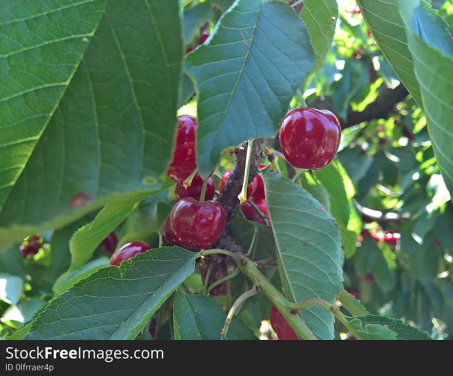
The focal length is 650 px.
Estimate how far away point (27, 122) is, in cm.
17.9
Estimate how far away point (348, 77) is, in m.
0.70
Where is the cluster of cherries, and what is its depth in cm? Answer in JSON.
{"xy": [380, 237], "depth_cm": 86.0}
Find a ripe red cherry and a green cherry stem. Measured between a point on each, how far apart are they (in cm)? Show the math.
Ripe red cherry: at (184, 149), depth: about 25.2 cm
Green cherry stem: at (246, 173), depth: about 25.1 cm
Offset across the image: about 2.6 cm
Depth offset = 25.2 - 25.1 = 0.1 cm
Distance = sqrt(offset across the image^2 + depth offset^2) = sqrt(2.6^2 + 0.1^2) = 2.6 cm
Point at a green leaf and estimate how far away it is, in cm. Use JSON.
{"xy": [116, 297], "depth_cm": 24.9}
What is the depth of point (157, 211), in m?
0.31
